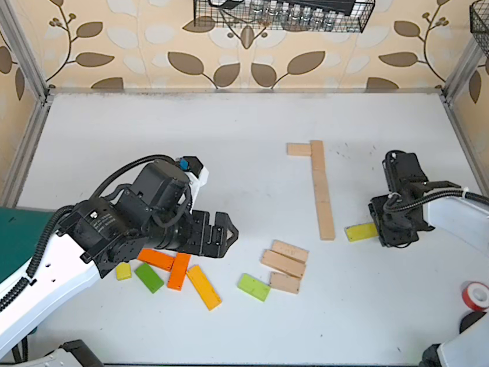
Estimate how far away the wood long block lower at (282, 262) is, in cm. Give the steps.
Actual size ~ 9.2 cm
Opposite edges: (262, 255), (303, 270)
Size in pixels = sqrt((303 - 262)**2 + (270 - 255)**2) = 44 px
Focal length ~ 430 px
Depth = focal length * actual size / size in pixels = 430 * 9.2 / 44 = 89.9 cm
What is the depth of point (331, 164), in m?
1.08
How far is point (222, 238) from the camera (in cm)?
63.1
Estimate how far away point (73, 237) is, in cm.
49.0
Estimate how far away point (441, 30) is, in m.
1.11
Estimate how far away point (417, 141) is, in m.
1.12
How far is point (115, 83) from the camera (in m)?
1.25
